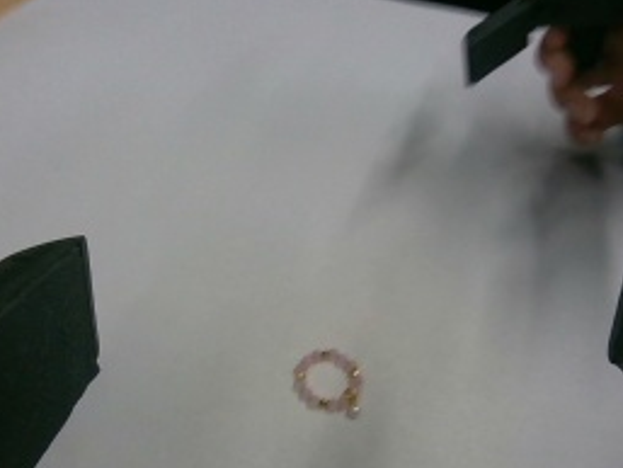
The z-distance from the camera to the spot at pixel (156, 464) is 0.187m.
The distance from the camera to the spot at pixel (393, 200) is 0.292m.
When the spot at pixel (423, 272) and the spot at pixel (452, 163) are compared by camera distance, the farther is the spot at pixel (452, 163).
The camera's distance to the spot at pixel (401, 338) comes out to 0.232m.
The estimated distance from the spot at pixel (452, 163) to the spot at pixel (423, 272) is 0.090m.
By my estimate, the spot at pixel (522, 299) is 0.252m from the camera.
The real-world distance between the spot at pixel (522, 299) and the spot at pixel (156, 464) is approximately 0.177m.
